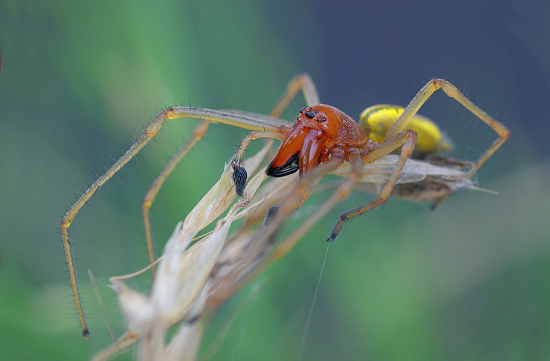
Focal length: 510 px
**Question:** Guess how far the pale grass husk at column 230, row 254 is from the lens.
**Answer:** About 3.2 cm from the camera.

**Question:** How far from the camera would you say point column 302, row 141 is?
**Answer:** Point column 302, row 141 sits about 4.3 cm away.

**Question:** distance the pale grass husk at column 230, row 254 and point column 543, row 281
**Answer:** 2.6 cm

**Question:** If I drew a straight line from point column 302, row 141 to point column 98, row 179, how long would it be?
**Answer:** I'd say 1.7 cm.

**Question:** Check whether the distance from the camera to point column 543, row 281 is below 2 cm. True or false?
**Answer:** False

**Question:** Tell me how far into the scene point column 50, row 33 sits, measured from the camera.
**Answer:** I'd estimate 4.4 cm.

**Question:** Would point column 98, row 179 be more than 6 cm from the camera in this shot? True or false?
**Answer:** False

